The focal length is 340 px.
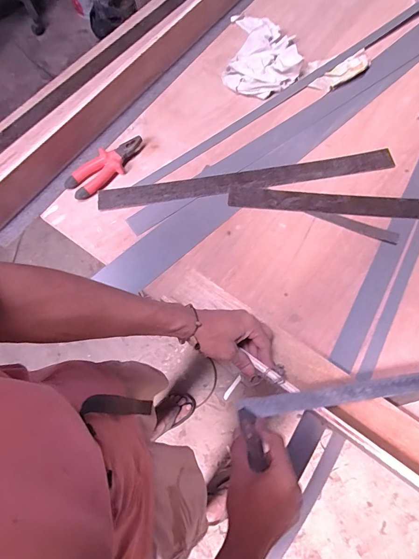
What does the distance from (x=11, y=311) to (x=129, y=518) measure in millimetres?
323

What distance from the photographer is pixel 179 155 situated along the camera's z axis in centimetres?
71.1

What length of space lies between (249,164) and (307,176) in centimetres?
11.9

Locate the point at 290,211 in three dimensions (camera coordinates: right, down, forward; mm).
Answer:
(157, -132, 654)

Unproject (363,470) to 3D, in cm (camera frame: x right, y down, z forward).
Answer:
(55.9, 69.4, 123.4)

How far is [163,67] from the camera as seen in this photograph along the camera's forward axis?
2.558 feet

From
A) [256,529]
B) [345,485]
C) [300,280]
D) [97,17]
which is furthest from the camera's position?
[97,17]

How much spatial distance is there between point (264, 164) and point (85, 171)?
1.185ft

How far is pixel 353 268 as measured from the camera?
61.0 cm

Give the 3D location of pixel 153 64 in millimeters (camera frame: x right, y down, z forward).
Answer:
(-124, -478, 754)

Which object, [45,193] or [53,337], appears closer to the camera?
[53,337]

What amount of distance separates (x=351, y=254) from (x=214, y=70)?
545 mm

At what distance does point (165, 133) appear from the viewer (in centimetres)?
73.2

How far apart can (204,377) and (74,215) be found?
0.903m

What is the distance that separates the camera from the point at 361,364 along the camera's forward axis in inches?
21.51

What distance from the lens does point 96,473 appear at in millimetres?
376

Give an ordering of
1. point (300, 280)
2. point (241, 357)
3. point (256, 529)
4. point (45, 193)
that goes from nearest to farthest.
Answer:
point (256, 529) → point (241, 357) → point (300, 280) → point (45, 193)

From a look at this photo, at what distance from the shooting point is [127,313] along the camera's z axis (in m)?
0.405

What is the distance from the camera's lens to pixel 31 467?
0.952 feet

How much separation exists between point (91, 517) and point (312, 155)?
700 mm

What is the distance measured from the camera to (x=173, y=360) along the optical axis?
138.3 cm

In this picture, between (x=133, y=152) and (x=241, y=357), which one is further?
(x=133, y=152)
